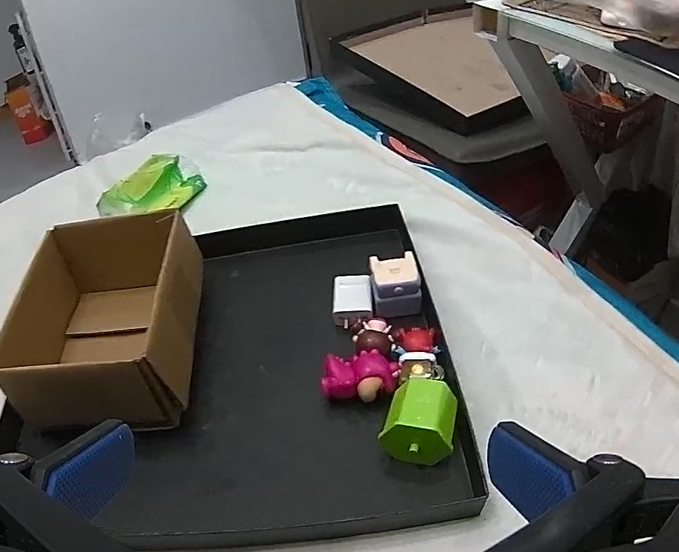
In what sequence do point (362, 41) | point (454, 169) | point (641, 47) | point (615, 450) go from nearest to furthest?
point (615, 450), point (641, 47), point (454, 169), point (362, 41)

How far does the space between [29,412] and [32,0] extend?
4.868 feet

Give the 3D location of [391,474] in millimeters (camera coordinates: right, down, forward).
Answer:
(41, 152, 402)

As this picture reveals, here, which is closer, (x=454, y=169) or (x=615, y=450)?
(x=615, y=450)

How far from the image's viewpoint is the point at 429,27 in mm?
1035

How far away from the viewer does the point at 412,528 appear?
1.196 ft

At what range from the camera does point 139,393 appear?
0.403 m

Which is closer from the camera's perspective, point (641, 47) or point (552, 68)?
point (641, 47)

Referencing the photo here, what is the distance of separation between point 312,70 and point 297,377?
5.729ft

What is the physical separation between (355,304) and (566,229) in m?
0.541

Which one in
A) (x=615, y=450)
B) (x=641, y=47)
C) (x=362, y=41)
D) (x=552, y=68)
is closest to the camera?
(x=615, y=450)

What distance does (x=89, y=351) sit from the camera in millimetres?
511

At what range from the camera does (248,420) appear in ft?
1.479

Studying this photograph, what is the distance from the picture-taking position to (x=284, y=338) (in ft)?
1.693

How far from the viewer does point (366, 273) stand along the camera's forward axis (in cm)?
56.9

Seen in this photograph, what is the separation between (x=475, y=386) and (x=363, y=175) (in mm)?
359

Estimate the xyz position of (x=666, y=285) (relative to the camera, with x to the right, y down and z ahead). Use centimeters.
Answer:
(57.9, 1.3, 85.1)

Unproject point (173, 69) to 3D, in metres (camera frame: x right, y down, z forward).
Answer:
(-0.556, -0.707, 1.717)

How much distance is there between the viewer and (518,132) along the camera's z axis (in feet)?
2.675

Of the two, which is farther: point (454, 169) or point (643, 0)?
point (454, 169)

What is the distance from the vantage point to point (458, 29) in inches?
41.07

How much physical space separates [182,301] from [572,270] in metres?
0.387

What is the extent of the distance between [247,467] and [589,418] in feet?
0.924
